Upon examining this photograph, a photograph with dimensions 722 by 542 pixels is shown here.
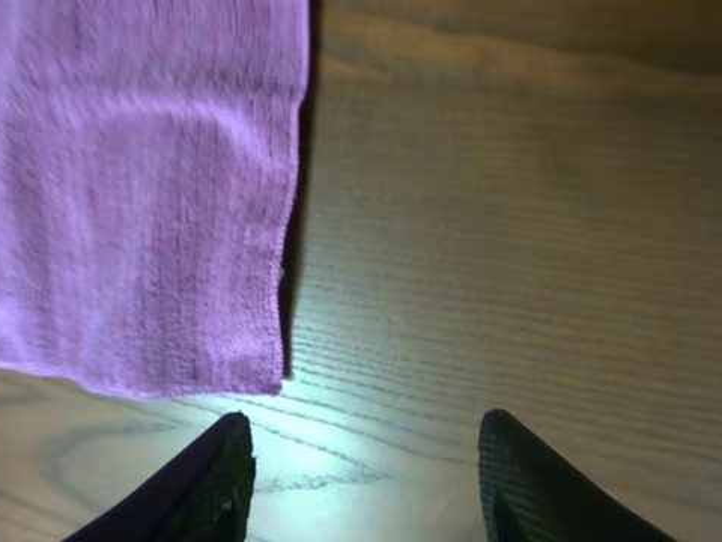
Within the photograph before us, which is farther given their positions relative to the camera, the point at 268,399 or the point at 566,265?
the point at 268,399

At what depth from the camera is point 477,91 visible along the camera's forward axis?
0.197 m

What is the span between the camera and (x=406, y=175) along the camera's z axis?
209 millimetres

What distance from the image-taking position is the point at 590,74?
189 millimetres

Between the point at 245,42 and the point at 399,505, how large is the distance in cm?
22.7

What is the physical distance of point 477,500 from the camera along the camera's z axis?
232 mm

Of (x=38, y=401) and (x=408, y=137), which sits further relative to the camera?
(x=38, y=401)

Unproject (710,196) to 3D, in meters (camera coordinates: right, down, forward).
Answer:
(0.137, -0.029, 0.190)

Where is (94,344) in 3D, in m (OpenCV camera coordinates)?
(-0.137, 0.037, 0.249)

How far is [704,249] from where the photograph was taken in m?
0.194

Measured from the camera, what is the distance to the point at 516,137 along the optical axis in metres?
0.198

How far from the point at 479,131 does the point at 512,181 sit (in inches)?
0.97

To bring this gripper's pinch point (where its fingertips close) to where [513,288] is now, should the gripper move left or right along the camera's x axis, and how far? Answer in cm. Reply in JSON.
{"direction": "right", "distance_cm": 6.6}

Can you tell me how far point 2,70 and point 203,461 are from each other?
0.254m

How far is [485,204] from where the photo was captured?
205 millimetres

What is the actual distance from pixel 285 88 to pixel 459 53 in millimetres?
75

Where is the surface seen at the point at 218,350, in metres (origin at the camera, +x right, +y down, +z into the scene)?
(-0.070, 0.039, 0.239)

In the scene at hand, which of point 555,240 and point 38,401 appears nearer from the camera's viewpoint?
point 555,240

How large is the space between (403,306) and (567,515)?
16.0cm

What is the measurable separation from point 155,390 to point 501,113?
0.663 ft

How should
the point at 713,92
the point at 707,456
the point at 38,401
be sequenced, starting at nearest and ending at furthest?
the point at 713,92 → the point at 707,456 → the point at 38,401

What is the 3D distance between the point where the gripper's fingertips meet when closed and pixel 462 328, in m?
0.131

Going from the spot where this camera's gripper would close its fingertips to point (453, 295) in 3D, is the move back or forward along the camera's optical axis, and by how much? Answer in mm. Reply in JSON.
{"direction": "forward", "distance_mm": 120}

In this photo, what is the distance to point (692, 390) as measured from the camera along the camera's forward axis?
20.5cm

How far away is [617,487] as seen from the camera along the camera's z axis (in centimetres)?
21.8

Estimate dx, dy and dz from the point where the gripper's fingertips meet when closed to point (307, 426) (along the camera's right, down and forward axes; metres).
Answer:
(-0.026, 0.042, 0.146)

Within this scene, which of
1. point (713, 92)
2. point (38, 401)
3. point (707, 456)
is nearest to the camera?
point (713, 92)
